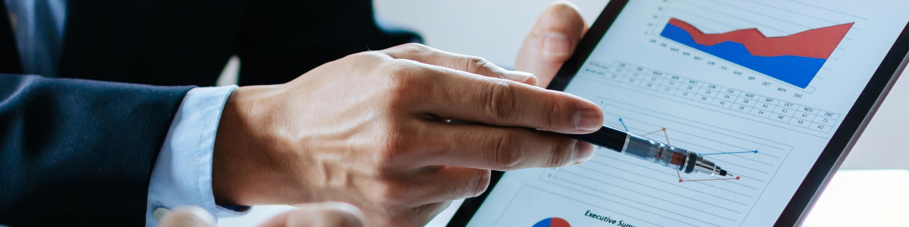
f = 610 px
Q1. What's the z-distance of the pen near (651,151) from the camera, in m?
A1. Depth: 0.274 m.

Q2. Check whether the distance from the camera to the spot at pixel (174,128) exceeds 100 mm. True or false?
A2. True

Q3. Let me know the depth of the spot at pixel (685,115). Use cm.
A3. Looks like 31.5 cm.

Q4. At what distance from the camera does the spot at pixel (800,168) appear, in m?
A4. That's 0.283 m.

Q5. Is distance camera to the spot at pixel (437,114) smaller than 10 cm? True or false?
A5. False

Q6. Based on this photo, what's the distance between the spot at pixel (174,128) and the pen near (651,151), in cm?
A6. 24.2 cm

